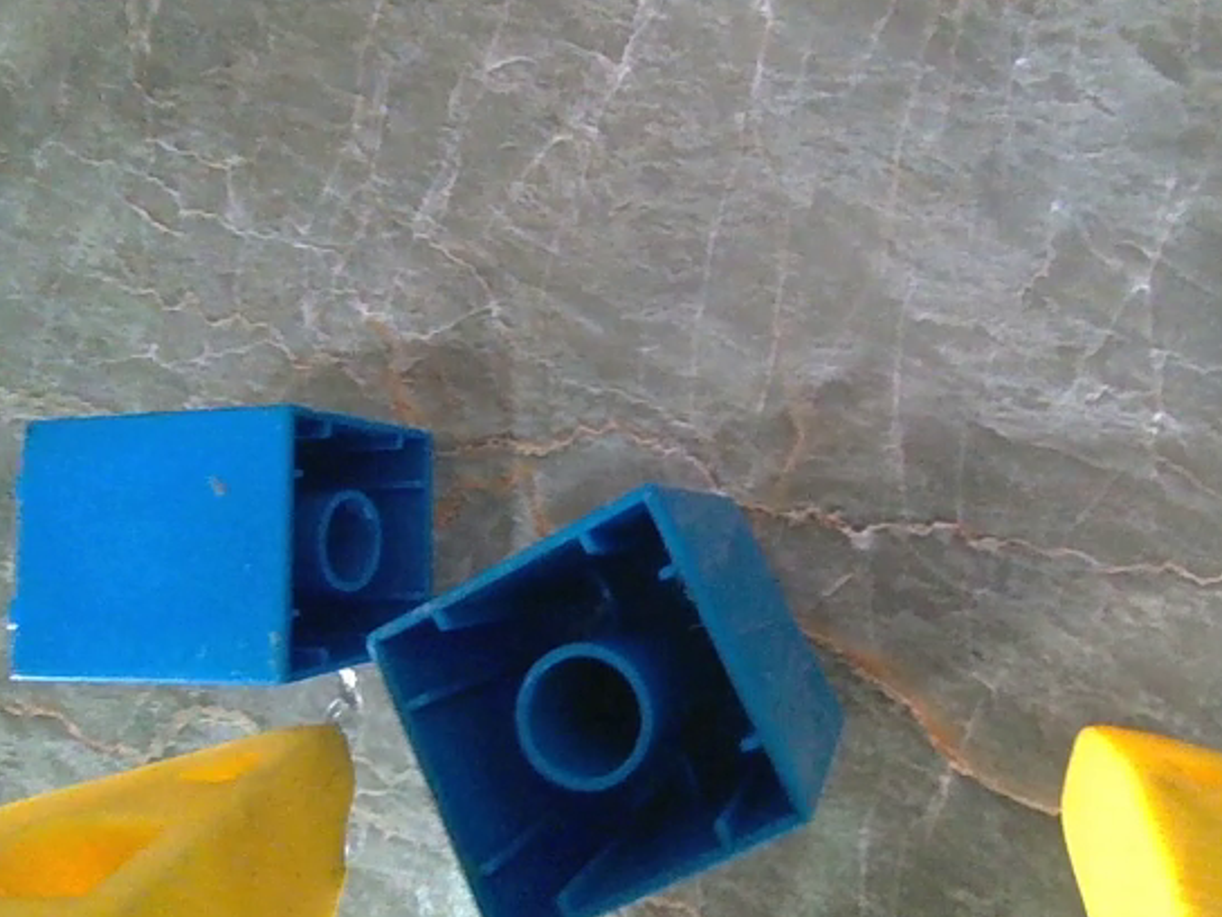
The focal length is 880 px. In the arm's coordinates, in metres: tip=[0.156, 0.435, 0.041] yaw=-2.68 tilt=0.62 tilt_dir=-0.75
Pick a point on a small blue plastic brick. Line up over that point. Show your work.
Small blue plastic brick: at (560, 729)
Spot straight below the gripper: (711, 770)
Error right in the picture ~ -0.013 m
Error up in the picture ~ 0.005 m
Picture right, in the arm's axes = (cos(yaw), sin(yaw)) = (cos(-2.68), sin(-2.68)) = (-0.895, -0.445)
Picture up, in the arm's axes = (-sin(yaw), cos(yaw)) = (0.445, -0.895)
Move = error right * picture right + error up * picture up = -0.013 * (-0.895, -0.445) + 0.005 * (0.445, -0.895) = (0.014, 0.001) m
Goal = tip + move = (0.156, 0.435) + (0.014, 0.001) = (0.170, 0.436) m
Distance to move = sqrt(0.014**2 + 0.001**2) = 0.014 m
Already lined up (within 0.02 m)? 0.014 < 0.02, so yes
